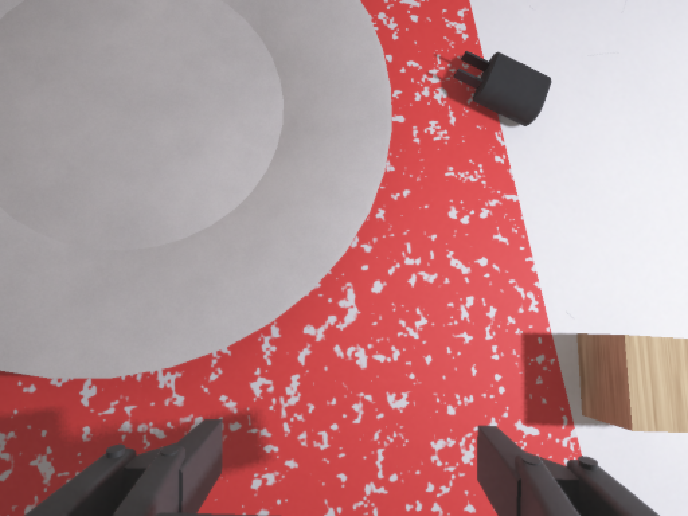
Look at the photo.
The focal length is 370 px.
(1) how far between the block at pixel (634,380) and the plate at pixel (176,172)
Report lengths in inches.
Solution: 9.2
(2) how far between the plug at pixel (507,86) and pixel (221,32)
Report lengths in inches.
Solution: 6.2
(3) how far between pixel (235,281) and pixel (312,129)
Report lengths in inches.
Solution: 3.4
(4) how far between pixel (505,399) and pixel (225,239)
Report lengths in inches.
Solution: 6.3
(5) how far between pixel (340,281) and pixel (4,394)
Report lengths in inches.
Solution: 6.1
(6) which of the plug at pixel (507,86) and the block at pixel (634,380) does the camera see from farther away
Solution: plug
